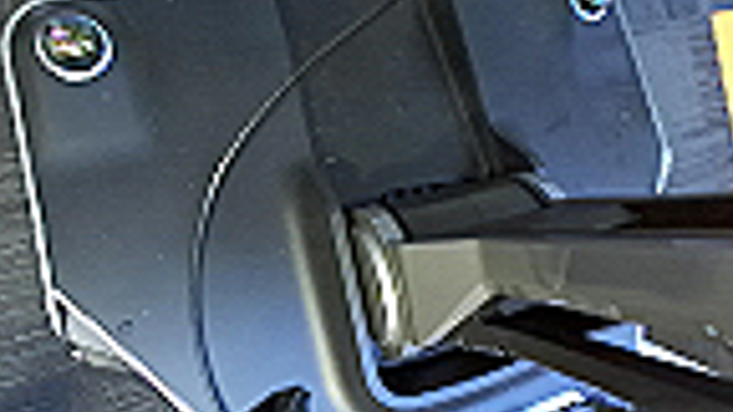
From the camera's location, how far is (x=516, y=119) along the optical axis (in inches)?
19.57

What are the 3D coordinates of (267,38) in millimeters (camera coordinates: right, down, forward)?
(-93, -158, 432)

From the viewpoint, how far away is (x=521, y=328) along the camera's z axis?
0.26 meters

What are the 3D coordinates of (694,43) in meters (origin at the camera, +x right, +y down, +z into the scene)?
(0.707, -0.351, 0.998)

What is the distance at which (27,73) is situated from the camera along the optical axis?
361 mm

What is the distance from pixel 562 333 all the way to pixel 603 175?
0.33m

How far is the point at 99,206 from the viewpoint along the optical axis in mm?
360

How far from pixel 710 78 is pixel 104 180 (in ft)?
3.89

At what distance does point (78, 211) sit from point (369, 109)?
28.3cm

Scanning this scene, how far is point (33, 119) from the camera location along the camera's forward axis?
0.36 meters

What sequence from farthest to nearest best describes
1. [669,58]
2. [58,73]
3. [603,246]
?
1. [669,58]
2. [58,73]
3. [603,246]

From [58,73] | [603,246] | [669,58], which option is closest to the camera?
[603,246]

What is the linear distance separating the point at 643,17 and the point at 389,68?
2.441ft

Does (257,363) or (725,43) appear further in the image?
(725,43)

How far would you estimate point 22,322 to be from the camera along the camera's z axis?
0.57 metres

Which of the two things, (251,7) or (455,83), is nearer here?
(251,7)

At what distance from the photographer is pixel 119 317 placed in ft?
1.15

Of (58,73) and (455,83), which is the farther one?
(455,83)

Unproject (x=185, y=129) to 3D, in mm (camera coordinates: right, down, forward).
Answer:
(-156, -66, 393)

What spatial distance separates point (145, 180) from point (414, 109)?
0.28 meters

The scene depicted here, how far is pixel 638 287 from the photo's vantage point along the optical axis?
0.18 meters

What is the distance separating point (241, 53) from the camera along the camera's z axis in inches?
16.61

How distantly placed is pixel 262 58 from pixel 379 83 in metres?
0.13
